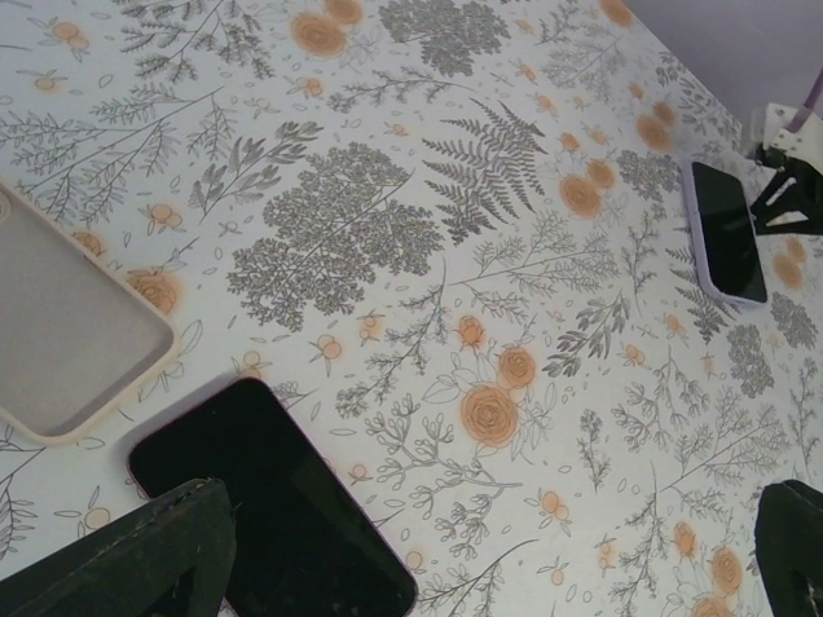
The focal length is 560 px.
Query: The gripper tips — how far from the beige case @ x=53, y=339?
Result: 0.267 m
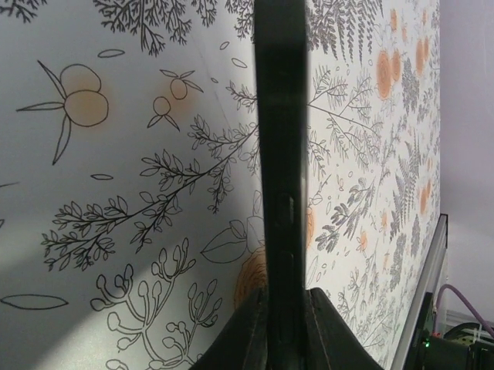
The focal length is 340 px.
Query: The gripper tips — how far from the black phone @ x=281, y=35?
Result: 0.072 m
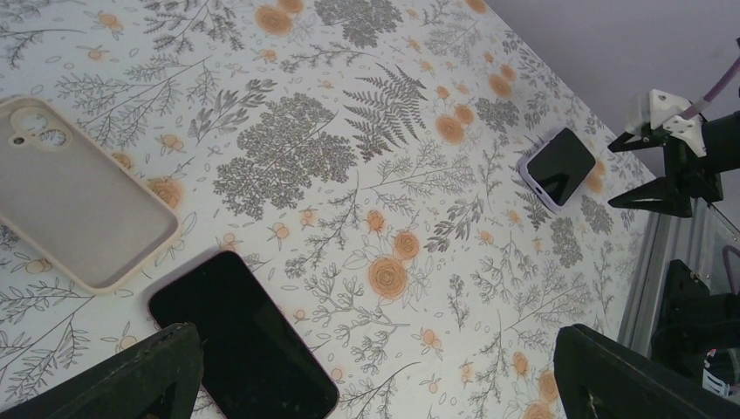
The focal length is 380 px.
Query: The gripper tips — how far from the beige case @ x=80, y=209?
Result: 0.273 m
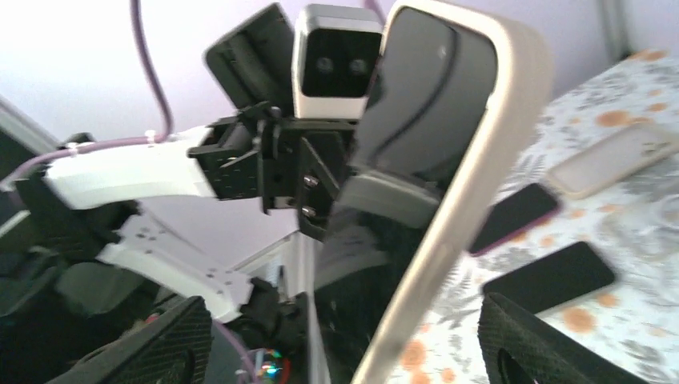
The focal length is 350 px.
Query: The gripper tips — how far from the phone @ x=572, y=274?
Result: 0.427 m
